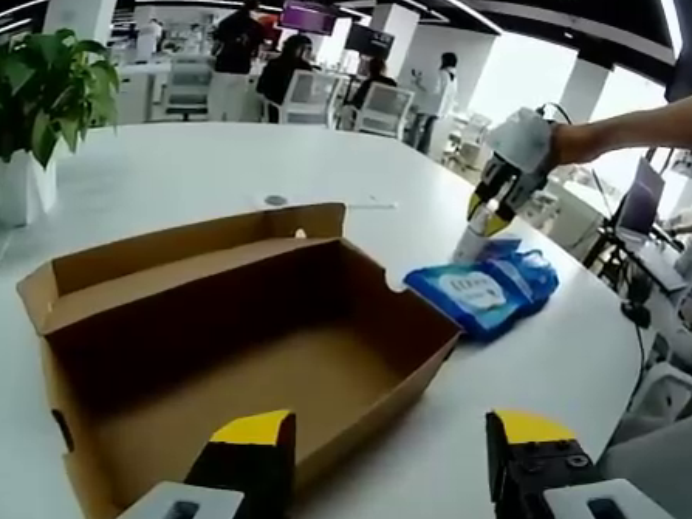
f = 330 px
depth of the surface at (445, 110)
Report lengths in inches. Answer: 148.5 in
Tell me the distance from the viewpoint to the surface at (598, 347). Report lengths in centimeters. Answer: 41.0 cm
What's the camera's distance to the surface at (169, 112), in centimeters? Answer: 254.8 cm
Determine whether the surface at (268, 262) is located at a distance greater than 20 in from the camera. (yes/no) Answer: no
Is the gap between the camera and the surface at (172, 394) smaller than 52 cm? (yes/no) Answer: yes
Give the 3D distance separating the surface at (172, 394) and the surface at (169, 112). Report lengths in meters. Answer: 3.165 m
